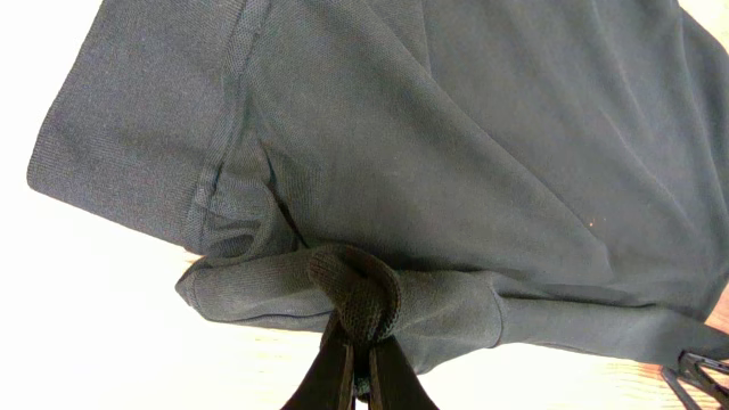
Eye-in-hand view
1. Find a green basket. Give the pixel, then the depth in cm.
No green basket visible.
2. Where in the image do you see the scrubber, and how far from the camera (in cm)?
Can't see any scrubber.
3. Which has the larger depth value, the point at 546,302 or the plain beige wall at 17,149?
Not in this picture.
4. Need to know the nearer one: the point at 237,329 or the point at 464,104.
The point at 237,329.
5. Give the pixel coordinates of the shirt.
456,148
